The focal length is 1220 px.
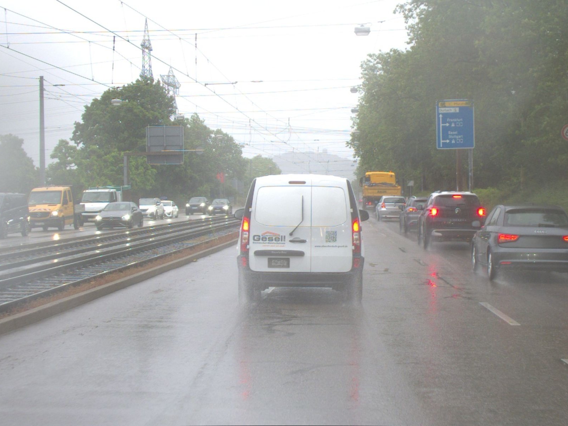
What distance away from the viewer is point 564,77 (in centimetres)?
4910

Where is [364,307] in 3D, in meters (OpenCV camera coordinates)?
(1.04, 1.21, 15.77)

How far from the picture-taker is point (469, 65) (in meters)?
64.2

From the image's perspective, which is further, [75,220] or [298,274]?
[75,220]

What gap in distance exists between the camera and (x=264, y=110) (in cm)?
1594

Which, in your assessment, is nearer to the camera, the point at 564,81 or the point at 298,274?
the point at 298,274

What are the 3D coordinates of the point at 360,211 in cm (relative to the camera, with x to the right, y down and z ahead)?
(101, -1, 1596)

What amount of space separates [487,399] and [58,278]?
18001 millimetres

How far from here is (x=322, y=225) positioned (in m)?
15.8

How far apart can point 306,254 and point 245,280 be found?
34.8 inches

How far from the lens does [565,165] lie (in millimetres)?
57306

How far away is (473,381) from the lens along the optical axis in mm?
10139

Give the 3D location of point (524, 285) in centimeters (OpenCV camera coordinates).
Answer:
(415, 124, 2103)

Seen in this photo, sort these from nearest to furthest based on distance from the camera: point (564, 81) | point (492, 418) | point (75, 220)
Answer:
point (492, 418) < point (564, 81) < point (75, 220)

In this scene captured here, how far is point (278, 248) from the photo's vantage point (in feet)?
52.3

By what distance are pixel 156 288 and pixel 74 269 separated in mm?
8169

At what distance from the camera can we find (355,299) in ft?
51.9

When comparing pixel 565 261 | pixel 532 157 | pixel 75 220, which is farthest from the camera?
pixel 75 220

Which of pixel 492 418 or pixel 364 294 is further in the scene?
pixel 364 294

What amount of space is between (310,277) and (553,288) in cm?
667

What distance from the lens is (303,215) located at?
1592cm

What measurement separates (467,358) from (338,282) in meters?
4.45

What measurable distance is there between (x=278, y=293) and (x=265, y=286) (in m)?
0.26
